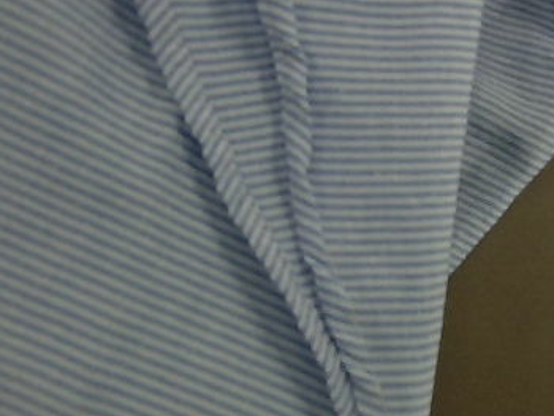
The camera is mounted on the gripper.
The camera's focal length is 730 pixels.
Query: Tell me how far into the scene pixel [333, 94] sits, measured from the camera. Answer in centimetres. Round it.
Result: 19 cm
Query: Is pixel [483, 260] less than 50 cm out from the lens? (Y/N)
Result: Y
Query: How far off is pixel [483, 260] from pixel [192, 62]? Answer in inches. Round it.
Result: 4 in
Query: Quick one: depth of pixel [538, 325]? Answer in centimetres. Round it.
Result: 21 cm
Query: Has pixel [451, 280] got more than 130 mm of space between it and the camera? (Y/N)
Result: Y
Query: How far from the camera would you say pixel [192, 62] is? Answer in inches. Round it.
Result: 7 in
